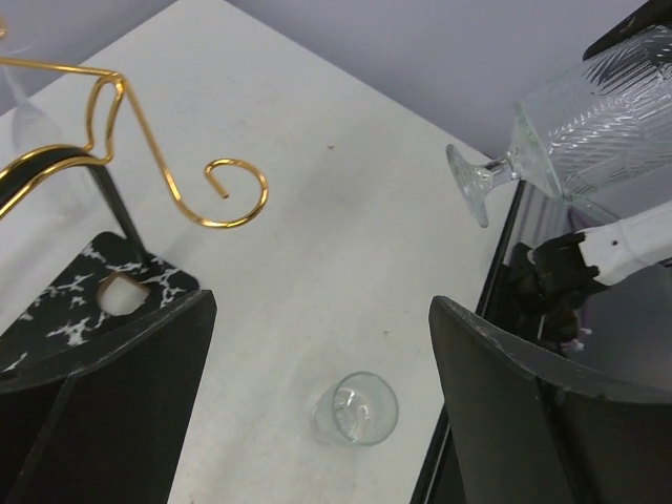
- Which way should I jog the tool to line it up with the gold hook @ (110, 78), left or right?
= left
